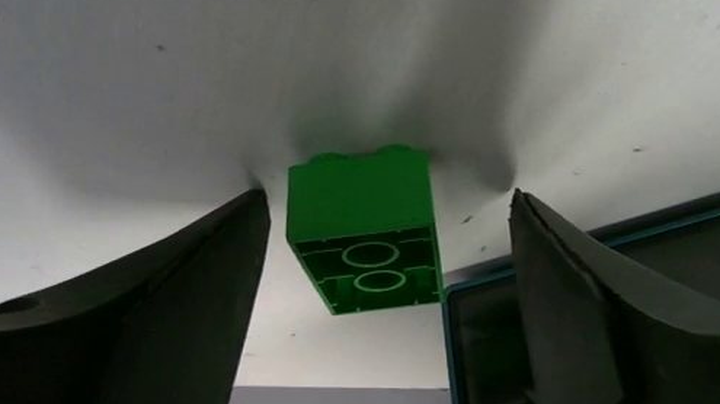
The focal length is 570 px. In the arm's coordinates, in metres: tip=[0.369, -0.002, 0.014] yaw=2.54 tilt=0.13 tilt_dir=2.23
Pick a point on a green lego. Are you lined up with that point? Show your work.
Green lego: pixel (361, 234)
Spot straight below the gripper: (388, 201)
Offset right in the picture ≈ -0.007 m
Offset up in the picture ≈ 0.022 m (as if seen from straight overhead; perspective puts the point's pixel below the landing spot)
Picture right, in the arm's axes = (cos(yaw), sin(yaw)) = (cos(2.54), sin(2.54)) = (-0.824, 0.566)
Picture up, in the arm's axes = (-sin(yaw), cos(yaw)) = (-0.566, -0.824)
Move = offset right × picture right + offset up × picture up = -0.007 × (-0.824, 0.566) + 0.022 × (-0.566, -0.824) = (-0.007, -0.022) m
Goal = tip + move = (0.369, -0.002) + (-0.007, -0.022) = (0.362, -0.024) m
Length of the move = √((-0.007)² + (-0.022)²) = 0.023 m
Lined up (within 0.02 m)? 0.023 ≥ 0.02, so no
